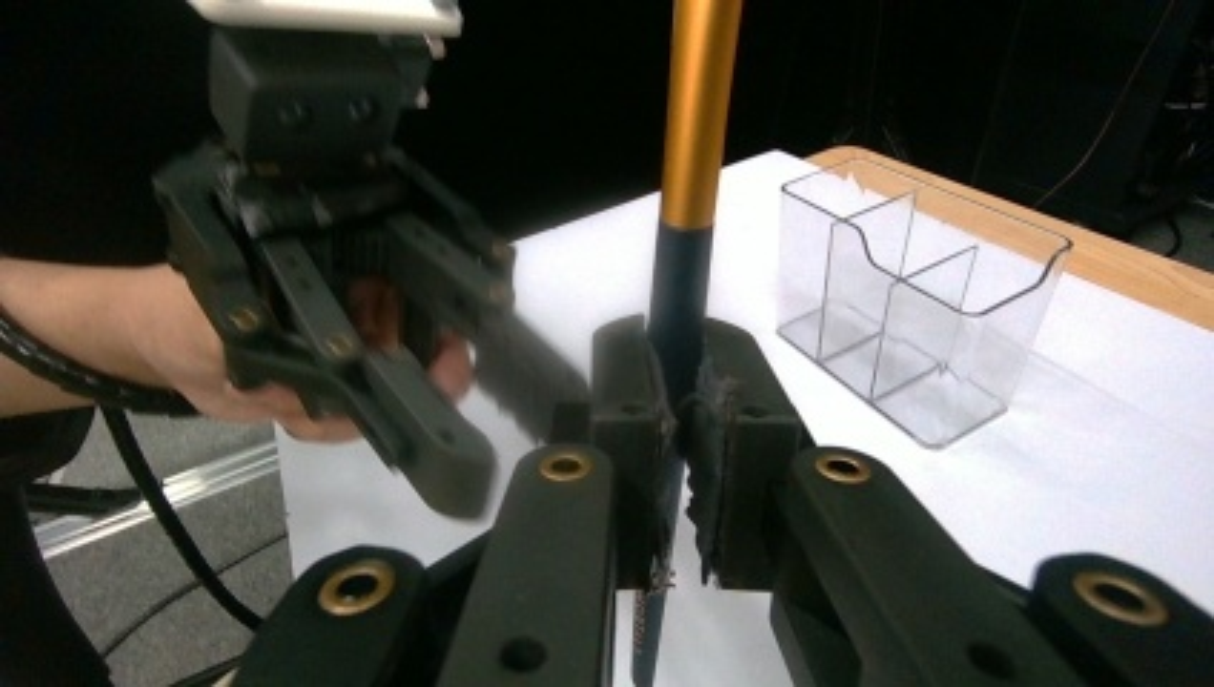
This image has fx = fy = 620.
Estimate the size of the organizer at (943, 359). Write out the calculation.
Real size ≈ 13.3 cm
Edge pixels: (780, 257), (1028, 354)
Size in the image = √((1028 − 780)² + (354 − 257)²) = 266 px
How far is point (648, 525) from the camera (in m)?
0.078
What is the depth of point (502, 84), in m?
0.935
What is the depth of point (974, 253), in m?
0.308
